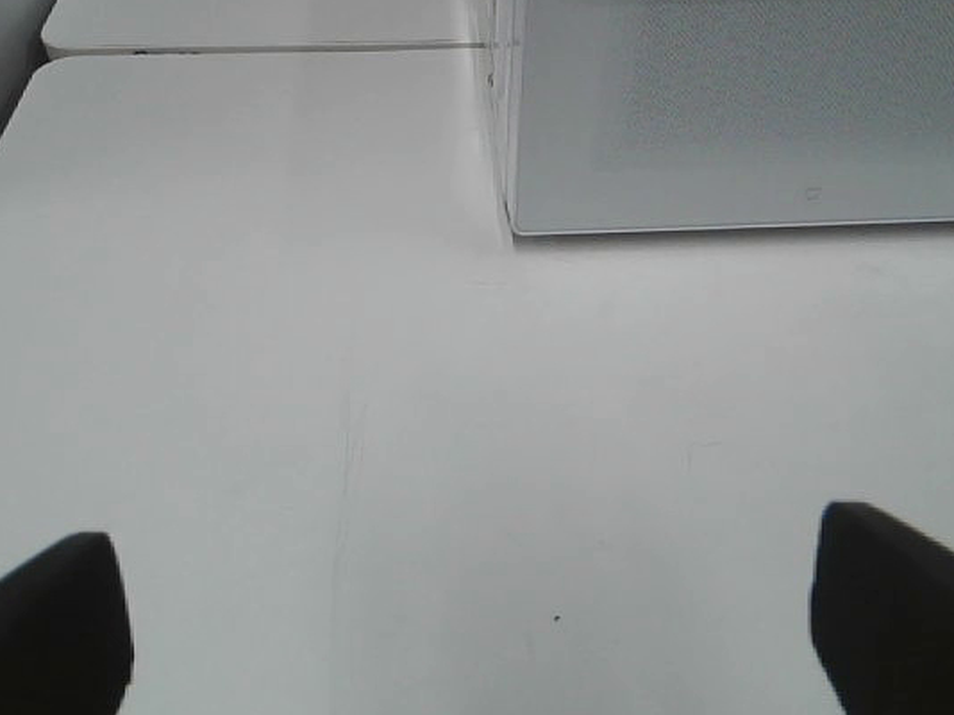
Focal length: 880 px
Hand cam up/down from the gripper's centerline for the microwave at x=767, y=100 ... up
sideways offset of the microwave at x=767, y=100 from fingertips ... right: 6 inches
